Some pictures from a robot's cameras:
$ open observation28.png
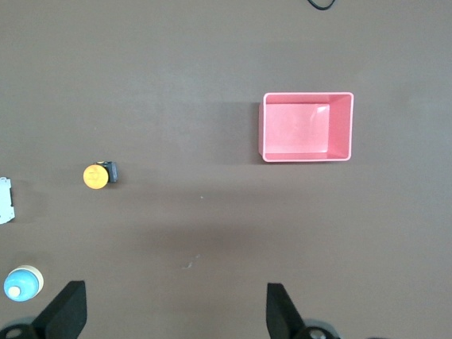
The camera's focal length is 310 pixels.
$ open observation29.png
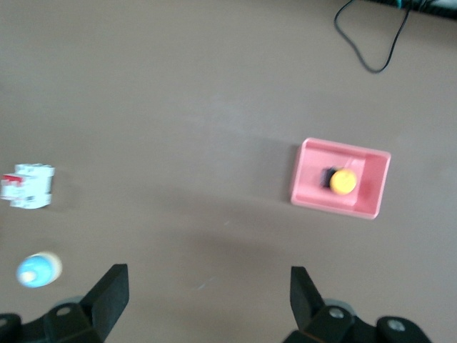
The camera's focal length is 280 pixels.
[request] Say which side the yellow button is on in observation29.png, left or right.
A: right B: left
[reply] A
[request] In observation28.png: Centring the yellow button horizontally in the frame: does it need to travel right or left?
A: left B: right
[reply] B
